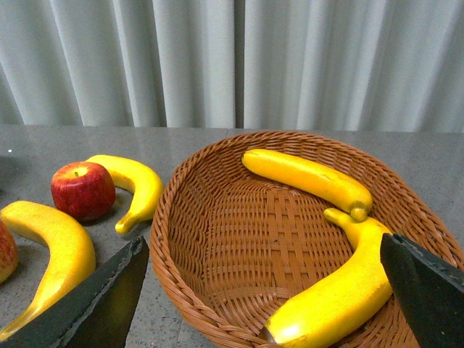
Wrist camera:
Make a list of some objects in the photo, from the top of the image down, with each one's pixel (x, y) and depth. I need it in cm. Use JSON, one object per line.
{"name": "white curtain", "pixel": [313, 64], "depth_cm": 58.3}
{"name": "yellow banana", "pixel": [135, 177], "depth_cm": 38.8}
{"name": "yellow banana", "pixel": [332, 185], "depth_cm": 34.4}
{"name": "red apple", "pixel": [84, 191], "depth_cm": 33.6}
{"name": "brown wicker basket", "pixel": [230, 244], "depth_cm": 31.2}
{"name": "red apple", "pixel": [9, 254], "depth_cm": 28.2}
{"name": "yellow banana", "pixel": [72, 258], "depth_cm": 26.5}
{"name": "yellow banana", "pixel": [324, 313], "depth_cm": 20.2}

